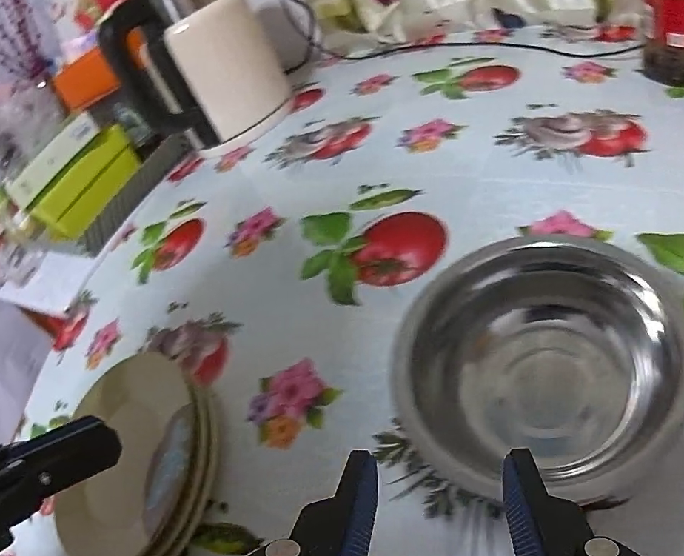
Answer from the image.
The steel bowl at <546, 353> is at a depth of 0.203 meters.
Ranking the spot at <598, 357> and the spot at <499, 536> by depth, the farther comes out as the spot at <598, 357>.
The range from the camera to the spot at <302, 300> is 0.303 meters.
The actual distance between the steel bowl at <546, 353> and the spot at <417, 53> is close to 0.473 meters.
Of the spot at <417, 53> and the spot at <579, 416>, the one with the larger depth is the spot at <417, 53>.
Measured from the camera, the spot at <611, 382> is 0.178 meters away.
The range from the camera to the spot at <219, 71> is 0.474 meters.
